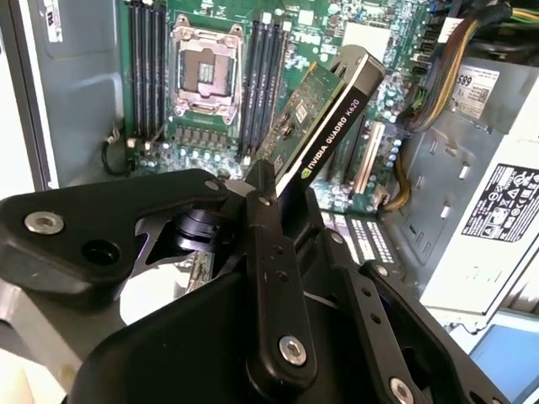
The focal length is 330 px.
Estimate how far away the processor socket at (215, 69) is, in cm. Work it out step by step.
Physical size ≈ 7.3 cm
Opposite edges: (173, 68), (241, 70)
Apparent size = √((241 - 173)² + (70 - 68)²) = 68 px
Depth = focal length · physical size / apparent size = 330 · 7.3 / 68 = 35.4 cm
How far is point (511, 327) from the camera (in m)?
0.51
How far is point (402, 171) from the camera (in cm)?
38.0
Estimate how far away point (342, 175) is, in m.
0.41
